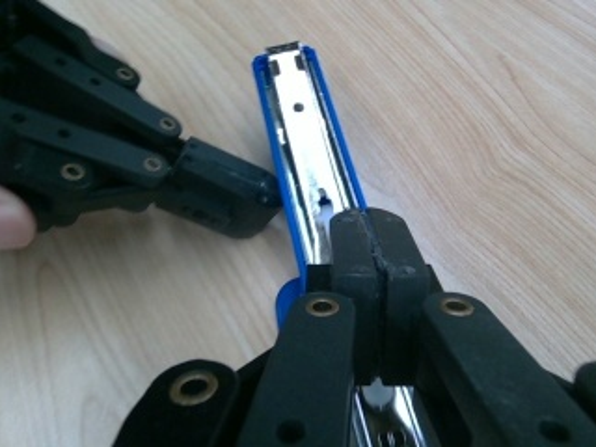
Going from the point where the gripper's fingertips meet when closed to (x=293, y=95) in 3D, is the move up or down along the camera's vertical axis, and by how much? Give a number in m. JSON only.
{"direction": "up", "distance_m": 0.052}

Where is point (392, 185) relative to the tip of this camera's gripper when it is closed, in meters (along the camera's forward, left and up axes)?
(0.056, -0.021, 0.022)

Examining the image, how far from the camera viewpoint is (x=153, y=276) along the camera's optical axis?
161 millimetres

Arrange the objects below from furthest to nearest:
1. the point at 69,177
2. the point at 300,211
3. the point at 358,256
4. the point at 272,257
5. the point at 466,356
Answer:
the point at 272,257 → the point at 300,211 → the point at 69,177 → the point at 358,256 → the point at 466,356

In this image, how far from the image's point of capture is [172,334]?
0.490 ft

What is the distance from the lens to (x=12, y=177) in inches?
4.11

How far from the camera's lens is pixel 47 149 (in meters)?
0.11

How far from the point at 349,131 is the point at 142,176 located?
95 mm

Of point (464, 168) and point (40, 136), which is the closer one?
point (40, 136)

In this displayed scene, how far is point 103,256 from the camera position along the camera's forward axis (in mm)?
167

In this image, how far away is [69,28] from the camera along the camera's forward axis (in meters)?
0.13

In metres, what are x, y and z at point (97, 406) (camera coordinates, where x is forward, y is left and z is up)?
(0.141, 0.067, -0.062)

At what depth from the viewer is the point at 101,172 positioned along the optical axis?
0.12 metres

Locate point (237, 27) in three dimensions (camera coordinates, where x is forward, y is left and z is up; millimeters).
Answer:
(223, 32, 107)

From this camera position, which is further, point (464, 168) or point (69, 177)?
point (464, 168)

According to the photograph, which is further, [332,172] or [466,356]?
[332,172]

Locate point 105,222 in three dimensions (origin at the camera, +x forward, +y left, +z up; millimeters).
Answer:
(175, 79, 0)

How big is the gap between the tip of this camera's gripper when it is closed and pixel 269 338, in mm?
55

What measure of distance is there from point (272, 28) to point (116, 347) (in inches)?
6.79

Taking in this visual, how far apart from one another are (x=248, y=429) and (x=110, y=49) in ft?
0.45

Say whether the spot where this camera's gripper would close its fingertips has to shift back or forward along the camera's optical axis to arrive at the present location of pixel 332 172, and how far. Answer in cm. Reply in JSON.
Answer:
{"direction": "forward", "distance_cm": 2.2}

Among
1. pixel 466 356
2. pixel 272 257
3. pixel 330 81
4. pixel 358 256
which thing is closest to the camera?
pixel 466 356

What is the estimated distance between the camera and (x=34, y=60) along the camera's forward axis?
12.1 cm

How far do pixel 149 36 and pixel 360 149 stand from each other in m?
0.14

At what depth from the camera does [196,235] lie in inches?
6.56

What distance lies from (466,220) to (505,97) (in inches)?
2.76

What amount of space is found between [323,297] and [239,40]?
0.19m
